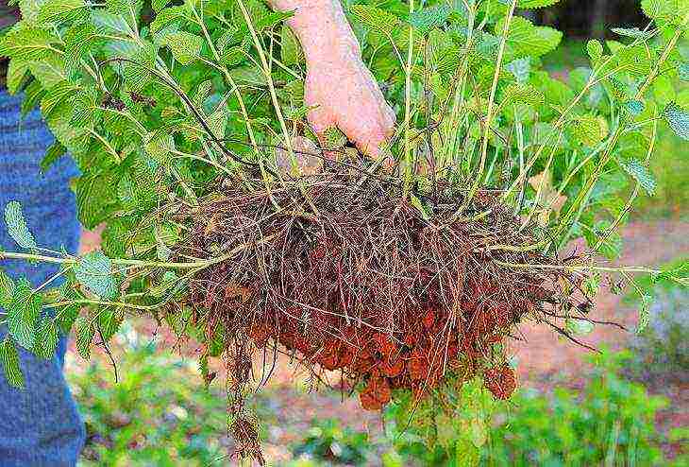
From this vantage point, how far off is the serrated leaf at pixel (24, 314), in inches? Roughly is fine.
47 inches.
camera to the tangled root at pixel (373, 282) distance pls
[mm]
1182 millimetres.
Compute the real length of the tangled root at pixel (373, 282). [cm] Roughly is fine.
34 centimetres.
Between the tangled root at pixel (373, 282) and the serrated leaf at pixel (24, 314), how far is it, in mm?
301 millimetres.
